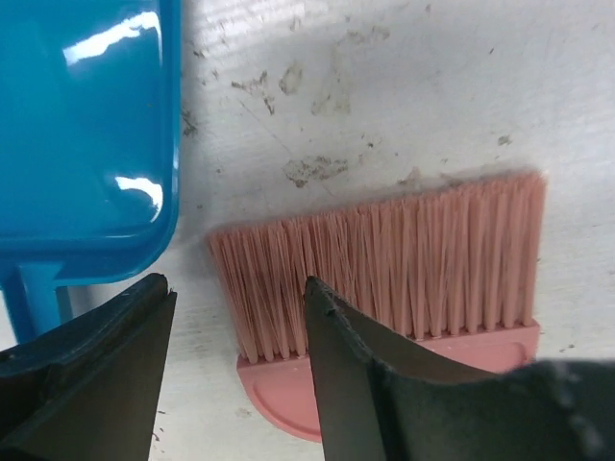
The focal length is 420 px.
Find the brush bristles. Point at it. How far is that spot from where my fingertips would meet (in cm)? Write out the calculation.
Where the fingertips would meet: pixel (235, 283), depth ≈ 14.9 cm
Brush bristles: pixel (392, 259), depth ≈ 15.8 cm
Ahead = object depth − fingertip depth = 15.8 − 14.9 = 0.9 cm
Right of the fingertips ≈ 6.0 cm
Down from the fingertips ≈ -0.8 cm
Straight-line distance = √(ahead² + right² + down²) = √(0.9² + 6.0² + (-0.8)²) = 6.1 cm
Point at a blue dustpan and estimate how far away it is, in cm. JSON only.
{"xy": [17, 124], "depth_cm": 15.2}
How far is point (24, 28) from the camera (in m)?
0.139
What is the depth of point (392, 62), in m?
0.136
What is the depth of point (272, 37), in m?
0.135
